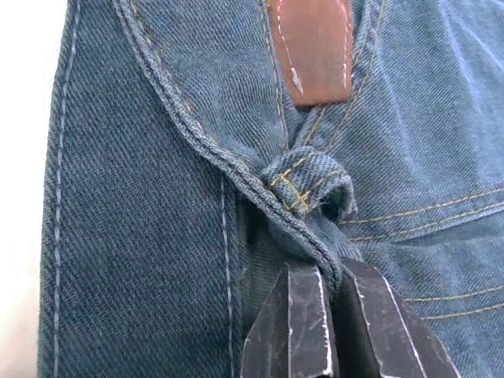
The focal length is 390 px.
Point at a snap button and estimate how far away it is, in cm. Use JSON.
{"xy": [306, 179], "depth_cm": 9.7}
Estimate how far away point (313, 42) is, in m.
0.117
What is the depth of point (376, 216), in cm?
11.7
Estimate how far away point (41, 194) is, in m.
0.088
